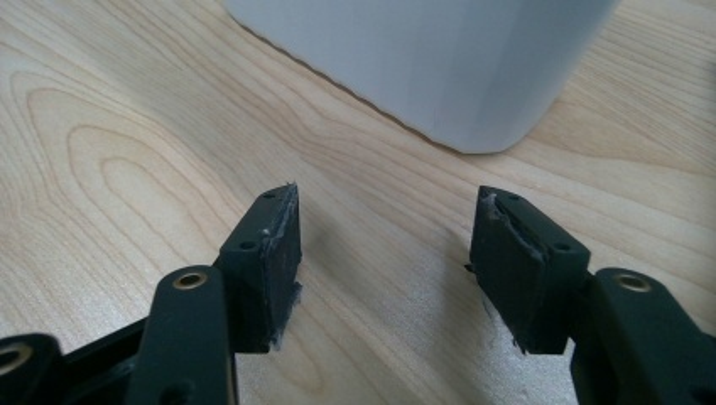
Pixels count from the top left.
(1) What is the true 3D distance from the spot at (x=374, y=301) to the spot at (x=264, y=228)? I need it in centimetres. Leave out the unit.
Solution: 4.3
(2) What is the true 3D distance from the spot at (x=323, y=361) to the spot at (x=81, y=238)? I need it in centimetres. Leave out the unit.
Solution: 8.3
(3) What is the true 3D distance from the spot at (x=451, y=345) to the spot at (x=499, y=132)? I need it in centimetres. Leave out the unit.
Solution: 6.4
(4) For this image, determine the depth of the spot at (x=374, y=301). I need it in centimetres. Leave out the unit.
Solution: 10.2
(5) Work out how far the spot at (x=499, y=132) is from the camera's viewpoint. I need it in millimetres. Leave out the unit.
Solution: 112
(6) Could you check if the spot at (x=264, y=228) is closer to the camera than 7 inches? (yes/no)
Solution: yes
